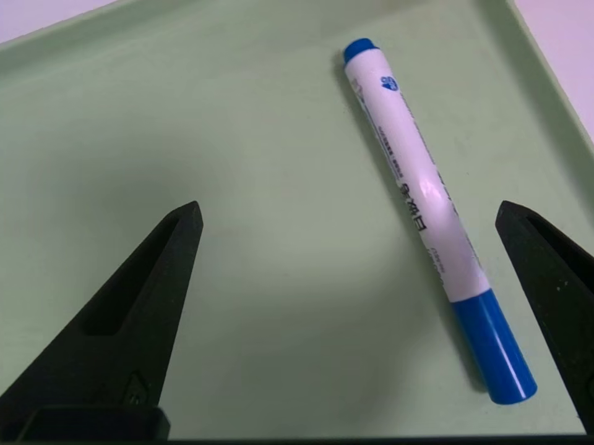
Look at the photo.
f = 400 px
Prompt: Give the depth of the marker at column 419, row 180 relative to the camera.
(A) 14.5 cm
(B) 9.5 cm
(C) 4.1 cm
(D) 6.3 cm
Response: A

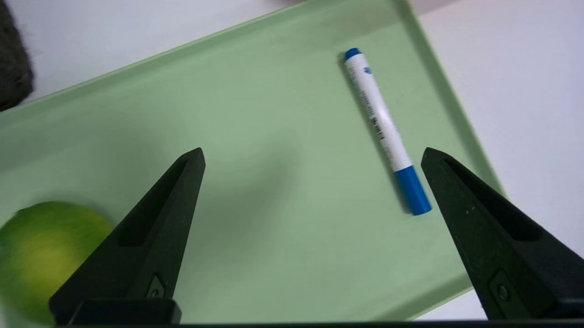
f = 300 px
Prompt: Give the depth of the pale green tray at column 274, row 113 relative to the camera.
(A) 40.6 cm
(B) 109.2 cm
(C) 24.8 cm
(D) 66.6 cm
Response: C

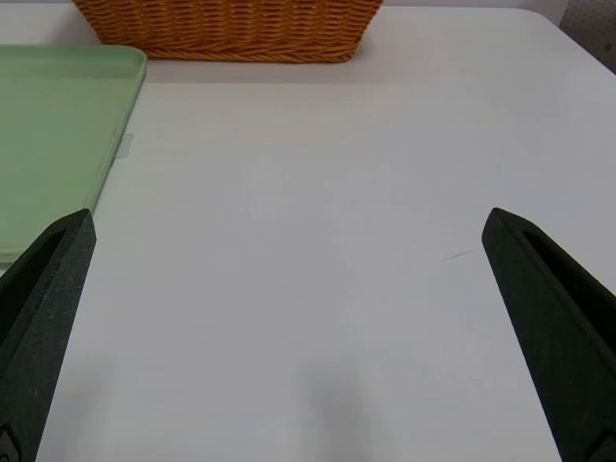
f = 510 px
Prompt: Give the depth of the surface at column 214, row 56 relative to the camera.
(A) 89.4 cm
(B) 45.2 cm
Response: B

